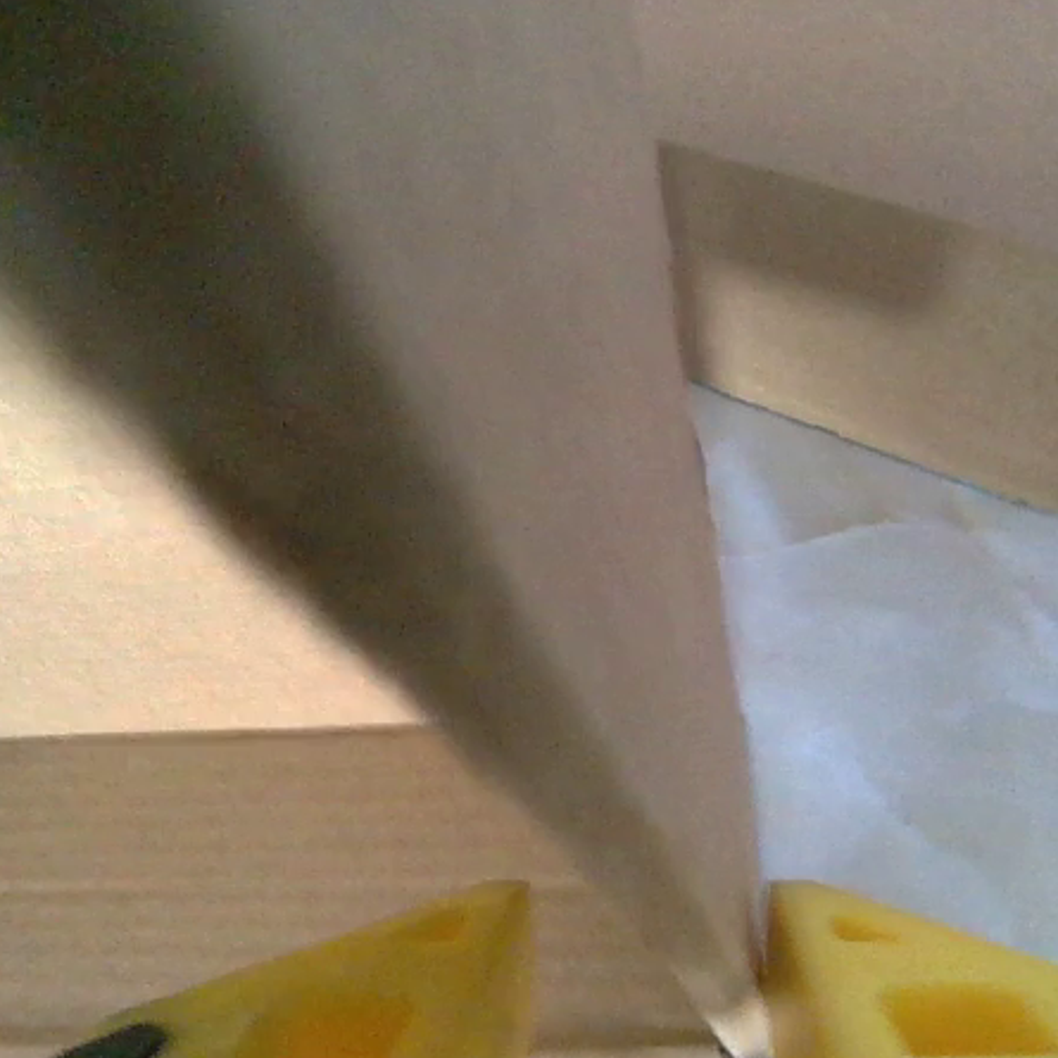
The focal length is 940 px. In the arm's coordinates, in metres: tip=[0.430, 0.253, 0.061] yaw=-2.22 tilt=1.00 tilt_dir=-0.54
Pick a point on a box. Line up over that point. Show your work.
Box: pixel (1033, 265)
Going straight down, the gripper lands at: (705, 985)
Offset right in the picture ≈ 0.054 m
Offset up in the picture ≈ 0.085 m
Picture right, in the arm's axes = (cos(yaw), sin(yaw)) = (cos(-2.22), sin(-2.22)) = (-0.605, -0.797)
Picture up, in the arm's axes = (-sin(yaw), cos(yaw)) = (0.797, -0.605)
Move = offset right × picture right + offset up × picture up = 0.054 × (-0.605, -0.797) + 0.085 × (0.797, -0.605) = (0.035, -0.094) m
New position = tip + move = (0.430, 0.253) + (0.035, -0.094) = (0.465, 0.159) m
Distance to move = √(0.035² + (-0.094)²) = 0.100 m
Already lined up (within 0.02 m)? 0.100 ≥ 0.02, so no
